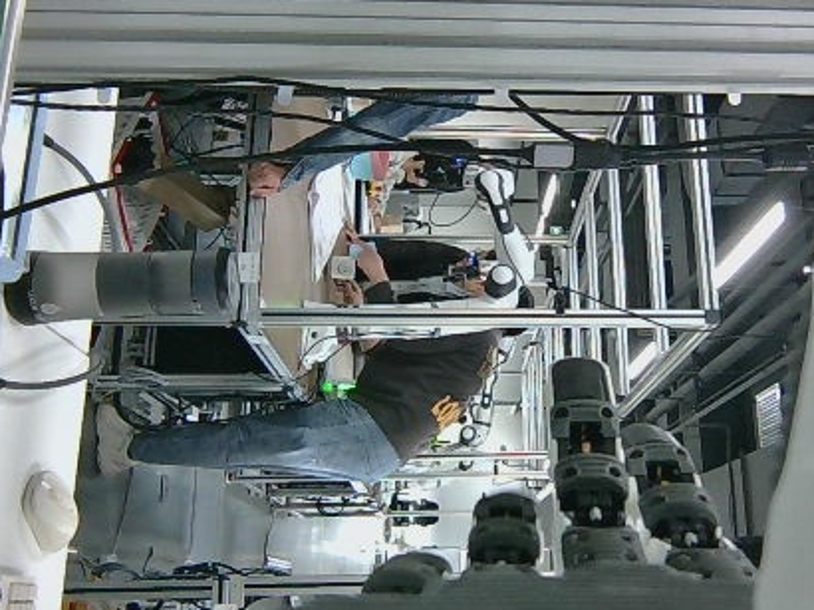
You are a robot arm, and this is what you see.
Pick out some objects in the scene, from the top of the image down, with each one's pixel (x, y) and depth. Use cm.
gray cylinder: [171, 287], 93.8 cm
white computer mouse: [50, 511], 97.1 cm

